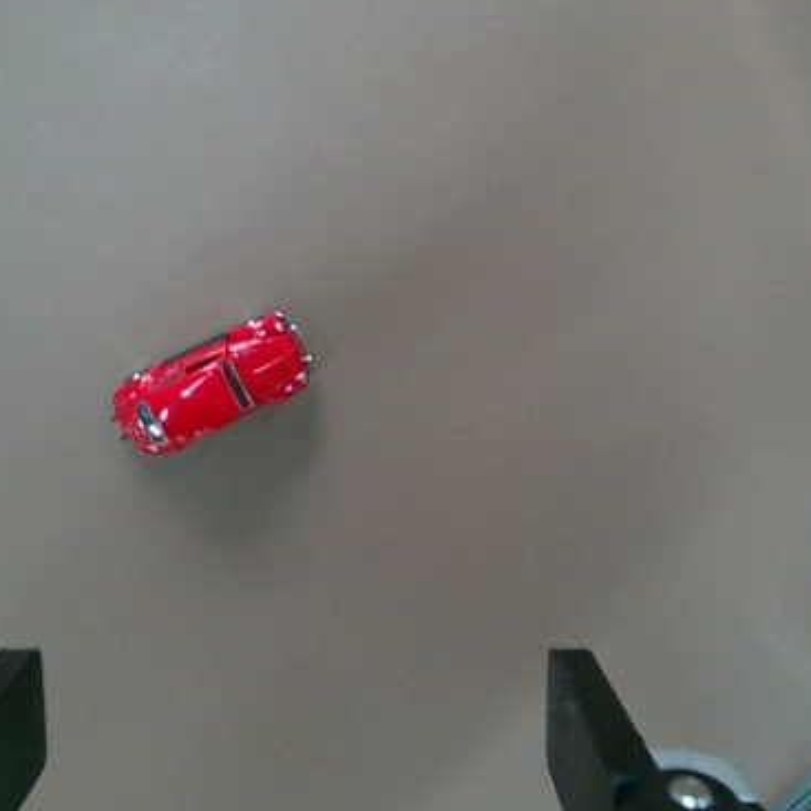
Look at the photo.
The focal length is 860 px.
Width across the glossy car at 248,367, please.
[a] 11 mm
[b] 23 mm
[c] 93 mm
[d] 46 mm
[d]
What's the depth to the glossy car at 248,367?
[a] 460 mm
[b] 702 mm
[a]
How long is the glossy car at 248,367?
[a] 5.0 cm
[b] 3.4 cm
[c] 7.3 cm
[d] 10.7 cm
[d]
